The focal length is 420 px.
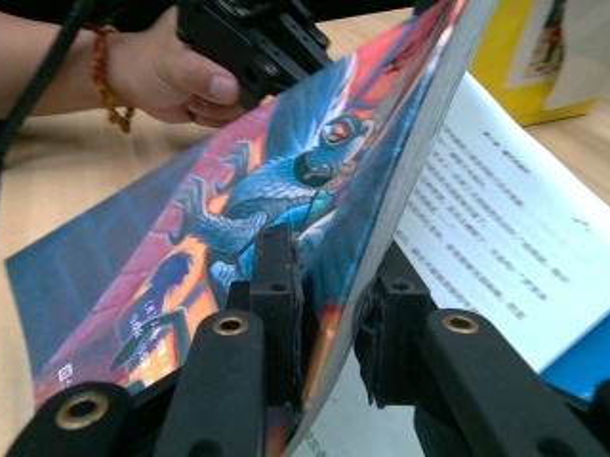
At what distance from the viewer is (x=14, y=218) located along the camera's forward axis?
0.921 ft

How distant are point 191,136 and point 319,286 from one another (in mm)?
305

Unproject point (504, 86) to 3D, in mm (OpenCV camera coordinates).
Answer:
(162, -116, 344)

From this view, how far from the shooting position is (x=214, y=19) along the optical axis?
0.214 metres

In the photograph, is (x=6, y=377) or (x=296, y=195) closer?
(x=296, y=195)

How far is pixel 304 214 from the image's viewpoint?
0.367ft

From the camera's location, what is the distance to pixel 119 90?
287mm

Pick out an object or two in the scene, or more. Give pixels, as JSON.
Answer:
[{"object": "printed page", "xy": [494, 229]}]

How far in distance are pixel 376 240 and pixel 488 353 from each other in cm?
2.7

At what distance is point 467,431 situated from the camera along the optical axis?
0.052m

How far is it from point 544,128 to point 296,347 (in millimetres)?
375

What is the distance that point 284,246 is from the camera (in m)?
0.092

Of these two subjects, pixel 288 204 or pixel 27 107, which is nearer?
pixel 288 204

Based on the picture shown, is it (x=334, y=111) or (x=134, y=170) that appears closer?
(x=334, y=111)

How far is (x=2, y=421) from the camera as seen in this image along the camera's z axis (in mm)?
182

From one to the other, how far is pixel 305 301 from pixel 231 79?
179 mm

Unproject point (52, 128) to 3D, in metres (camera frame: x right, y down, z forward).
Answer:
(-0.232, -0.092, 0.367)

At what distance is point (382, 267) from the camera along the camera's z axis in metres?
0.082
